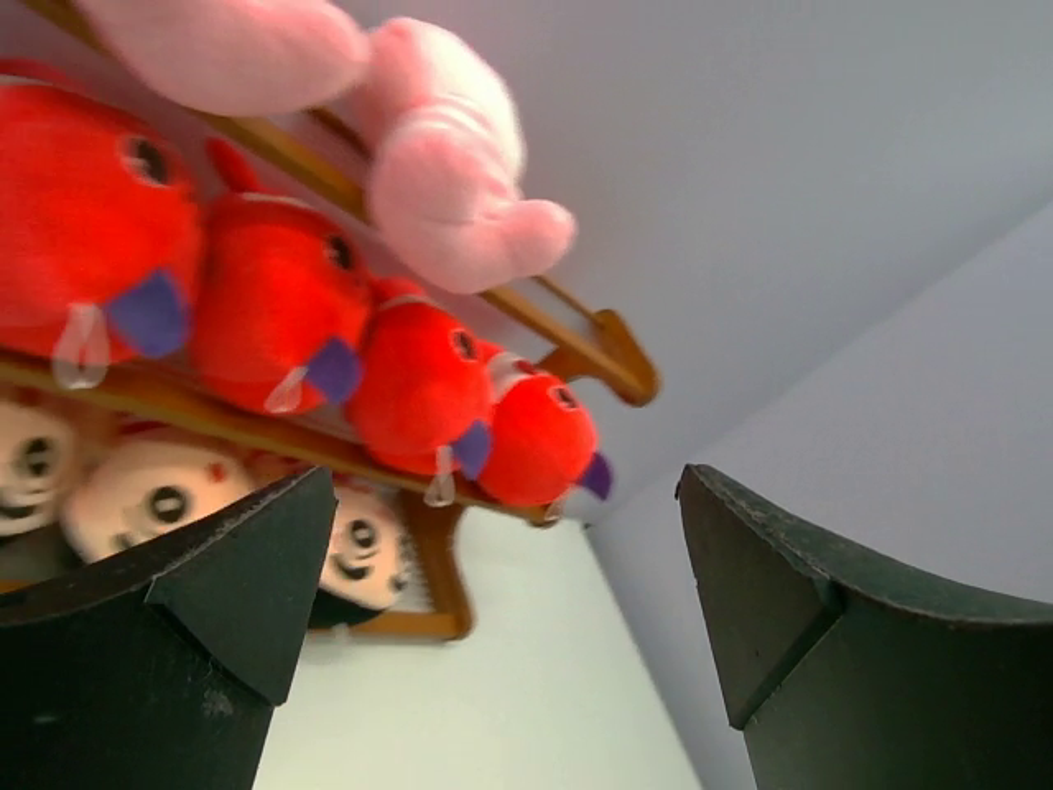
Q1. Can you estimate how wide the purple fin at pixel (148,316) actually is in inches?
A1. 1.1 in

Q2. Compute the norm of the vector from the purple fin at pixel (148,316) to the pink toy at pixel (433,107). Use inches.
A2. 6.1 in

